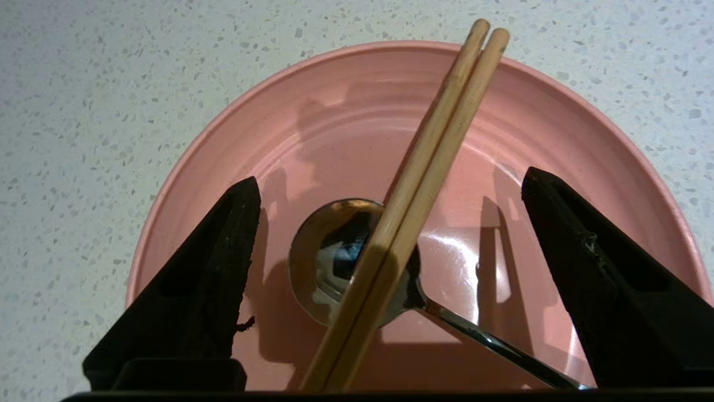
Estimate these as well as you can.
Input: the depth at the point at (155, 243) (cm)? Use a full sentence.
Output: The depth of the point at (155, 243) is 13.9 centimeters.
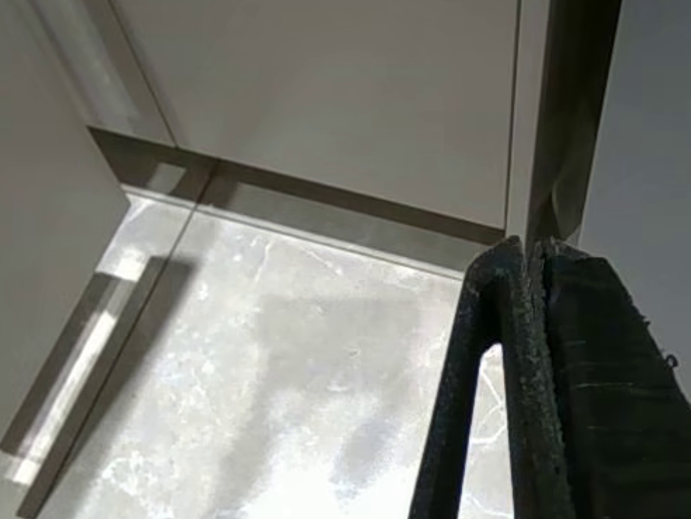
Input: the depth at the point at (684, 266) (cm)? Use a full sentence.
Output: The depth of the point at (684, 266) is 57.7 centimeters.
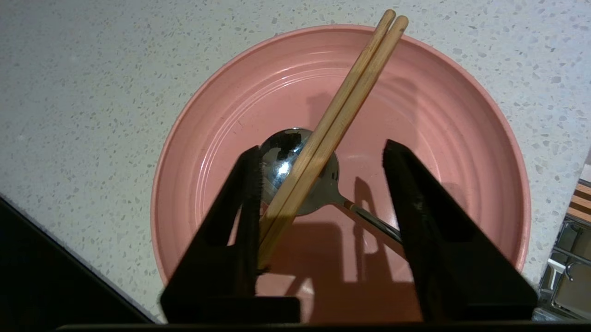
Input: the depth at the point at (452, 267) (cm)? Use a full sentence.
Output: The depth of the point at (452, 267) is 7.5 centimeters.
